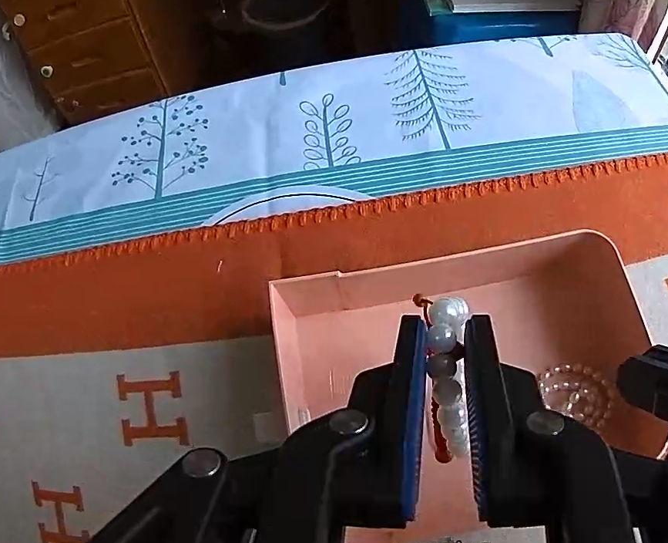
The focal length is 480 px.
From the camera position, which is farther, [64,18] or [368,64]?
[64,18]

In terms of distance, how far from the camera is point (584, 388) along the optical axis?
22.5 cm

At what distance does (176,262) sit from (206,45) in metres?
1.101

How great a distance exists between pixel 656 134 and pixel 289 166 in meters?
0.281

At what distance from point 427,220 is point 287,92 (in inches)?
6.18

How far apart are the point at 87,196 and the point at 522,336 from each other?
1.066 ft

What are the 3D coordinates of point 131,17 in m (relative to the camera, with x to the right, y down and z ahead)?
(-0.488, -0.537, 0.890)

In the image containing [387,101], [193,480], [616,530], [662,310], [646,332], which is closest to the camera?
[616,530]

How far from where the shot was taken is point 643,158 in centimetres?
28.3

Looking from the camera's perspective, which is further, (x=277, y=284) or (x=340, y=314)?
(x=340, y=314)

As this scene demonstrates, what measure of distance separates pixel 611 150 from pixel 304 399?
10.55 inches

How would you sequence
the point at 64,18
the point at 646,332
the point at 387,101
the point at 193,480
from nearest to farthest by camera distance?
the point at 193,480 < the point at 646,332 < the point at 387,101 < the point at 64,18

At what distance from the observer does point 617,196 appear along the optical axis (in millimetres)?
274

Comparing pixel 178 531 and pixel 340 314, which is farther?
pixel 340 314

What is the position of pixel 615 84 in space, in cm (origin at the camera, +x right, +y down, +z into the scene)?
(22.8, -15.3, 31.8)

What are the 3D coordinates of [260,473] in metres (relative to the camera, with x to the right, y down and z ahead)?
(-0.014, 0.036, 0.078)

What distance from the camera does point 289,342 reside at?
0.239 m

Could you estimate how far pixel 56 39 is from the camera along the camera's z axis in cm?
89.7

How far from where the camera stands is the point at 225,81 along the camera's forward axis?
4.044 ft

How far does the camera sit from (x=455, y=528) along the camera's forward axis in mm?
209

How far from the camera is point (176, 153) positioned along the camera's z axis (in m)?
0.337

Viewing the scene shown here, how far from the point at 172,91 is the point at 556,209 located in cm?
109.9

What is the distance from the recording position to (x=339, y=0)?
1.056 meters
